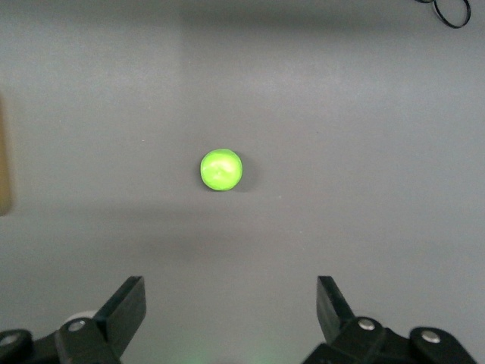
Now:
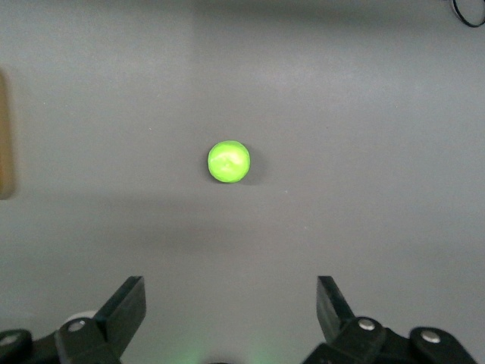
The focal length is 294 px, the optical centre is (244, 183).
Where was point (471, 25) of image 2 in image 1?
[454, 26]
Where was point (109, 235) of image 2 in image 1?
[107, 246]
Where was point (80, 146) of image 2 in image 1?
[75, 160]
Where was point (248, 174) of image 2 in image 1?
[240, 181]
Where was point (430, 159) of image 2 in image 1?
[421, 159]
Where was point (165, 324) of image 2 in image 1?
[166, 333]
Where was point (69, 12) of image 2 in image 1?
[60, 30]
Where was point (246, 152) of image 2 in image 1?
[238, 160]
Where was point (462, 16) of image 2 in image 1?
[444, 18]
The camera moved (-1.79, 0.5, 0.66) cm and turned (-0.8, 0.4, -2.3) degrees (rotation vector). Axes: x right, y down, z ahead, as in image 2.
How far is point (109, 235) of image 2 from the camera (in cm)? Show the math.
Match in image 1: (107, 246)
Lens distortion: small
Without the rotation = (107, 246) rotated by (0.8, -0.4, 2.3) degrees = (103, 236)
Parallax in x = 103 - 109 = -6 px, too small to triangulate
Depth ≈ 61.6 cm
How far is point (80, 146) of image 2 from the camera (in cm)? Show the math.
Match in image 1: (75, 160)
Lens distortion: small
Without the rotation = (75, 160) rotated by (0.8, -0.4, 2.3) degrees = (73, 149)
Parallax in x = 73 - 80 = -7 px, too small to triangulate
Depth ≈ 57.9 cm
